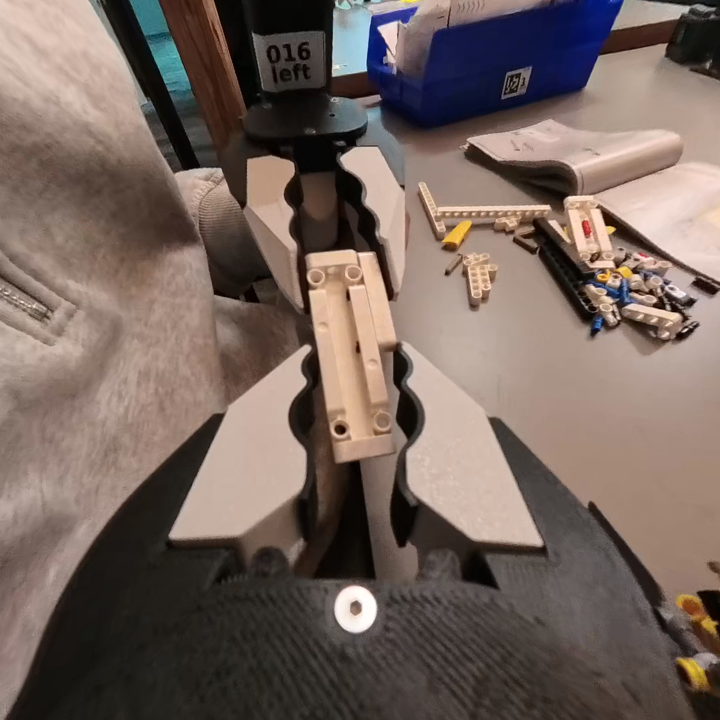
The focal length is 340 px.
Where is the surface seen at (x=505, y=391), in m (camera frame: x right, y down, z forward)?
(0.090, 0.020, 0.208)

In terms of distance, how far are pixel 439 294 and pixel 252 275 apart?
160 mm

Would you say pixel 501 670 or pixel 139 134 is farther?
pixel 139 134

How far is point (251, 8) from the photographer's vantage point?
173mm

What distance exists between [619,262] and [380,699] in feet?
1.060

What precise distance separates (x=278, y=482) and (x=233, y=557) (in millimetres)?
16

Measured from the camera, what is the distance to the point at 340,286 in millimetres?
147

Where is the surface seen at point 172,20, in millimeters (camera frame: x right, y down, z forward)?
(-723, -1311, 1374)

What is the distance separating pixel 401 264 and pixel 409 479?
0.342 feet

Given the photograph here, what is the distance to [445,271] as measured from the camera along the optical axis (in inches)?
11.23

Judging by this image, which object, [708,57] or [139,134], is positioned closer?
[139,134]

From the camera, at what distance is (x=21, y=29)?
0.141m

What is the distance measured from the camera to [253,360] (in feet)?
0.756

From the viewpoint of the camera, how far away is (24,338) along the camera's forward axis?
0.418ft

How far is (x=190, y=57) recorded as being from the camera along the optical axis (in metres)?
1.457

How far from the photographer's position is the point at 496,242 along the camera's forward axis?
0.309m

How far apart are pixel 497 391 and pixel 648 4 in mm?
1081

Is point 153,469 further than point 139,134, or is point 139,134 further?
point 139,134

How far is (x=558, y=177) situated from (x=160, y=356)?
0.383 meters

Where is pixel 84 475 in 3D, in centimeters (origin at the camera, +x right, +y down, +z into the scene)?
(-11.2, 4.7, 13.5)

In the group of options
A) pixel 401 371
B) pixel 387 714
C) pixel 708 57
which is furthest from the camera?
pixel 708 57

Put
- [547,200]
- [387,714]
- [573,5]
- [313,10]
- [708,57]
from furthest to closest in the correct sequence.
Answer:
[708,57]
[573,5]
[547,200]
[313,10]
[387,714]

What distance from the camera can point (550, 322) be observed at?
0.789ft
